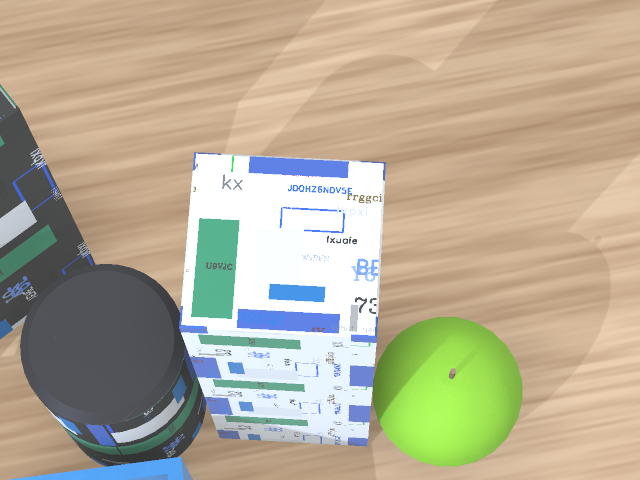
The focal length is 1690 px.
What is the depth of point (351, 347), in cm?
59.5
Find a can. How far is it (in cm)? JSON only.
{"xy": [113, 365], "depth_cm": 66.7}
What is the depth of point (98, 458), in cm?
75.4
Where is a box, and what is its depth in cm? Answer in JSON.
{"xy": [284, 294], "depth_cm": 58.5}
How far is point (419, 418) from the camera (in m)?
0.73
